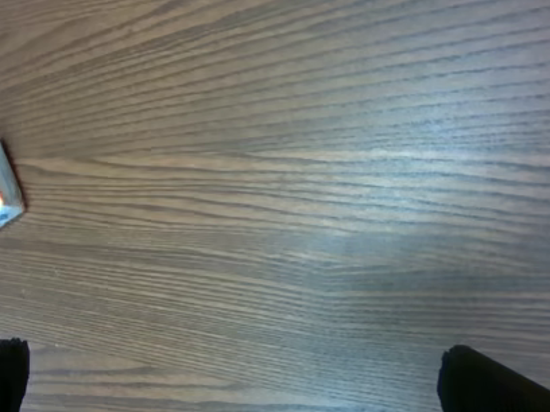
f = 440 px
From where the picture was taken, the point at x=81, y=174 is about 35.4 centimeters away.
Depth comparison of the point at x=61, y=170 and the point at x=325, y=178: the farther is the point at x=61, y=170.
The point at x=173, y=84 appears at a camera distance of 32.8 centimeters.
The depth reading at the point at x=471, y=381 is 8.6 centimeters.
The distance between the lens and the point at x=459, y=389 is 9.1 centimeters.
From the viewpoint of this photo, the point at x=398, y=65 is 28.0 centimeters away.
